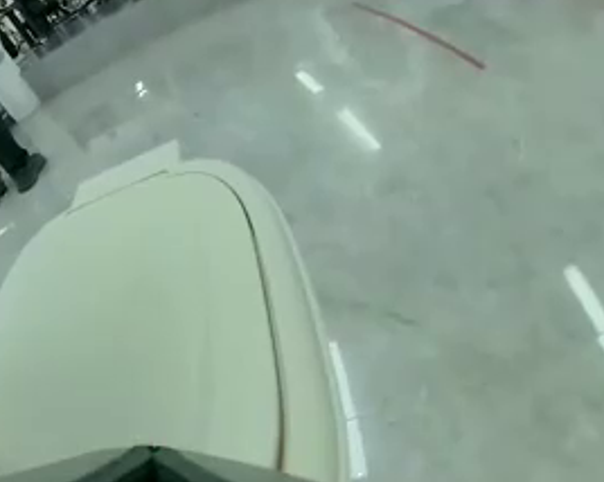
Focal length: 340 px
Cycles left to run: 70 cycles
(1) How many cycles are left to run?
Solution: There are 70 cycles left to run.
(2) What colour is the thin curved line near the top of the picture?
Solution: The thin curved line is red.
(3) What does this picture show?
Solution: It shows a large, smooth, cream-coloured object with rounded edges above a glossy grey floor, with part of a person's leg and some clutter off to the left.
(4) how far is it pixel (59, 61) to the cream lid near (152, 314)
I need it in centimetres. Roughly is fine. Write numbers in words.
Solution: two hundred eighty-nine centimetres
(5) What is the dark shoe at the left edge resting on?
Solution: The shoe is on the shiny grey floor.
